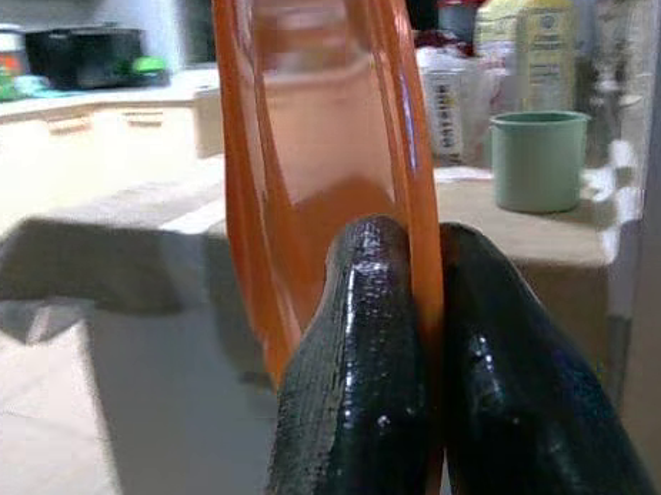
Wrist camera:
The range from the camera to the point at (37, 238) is 59.5 cm.
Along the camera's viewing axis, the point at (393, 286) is 6.9 cm out.
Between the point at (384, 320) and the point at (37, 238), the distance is 60.8 cm.
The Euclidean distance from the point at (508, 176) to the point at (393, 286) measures 46.0 cm.
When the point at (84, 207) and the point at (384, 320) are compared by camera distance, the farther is the point at (84, 207).
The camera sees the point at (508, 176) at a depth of 49.9 cm.
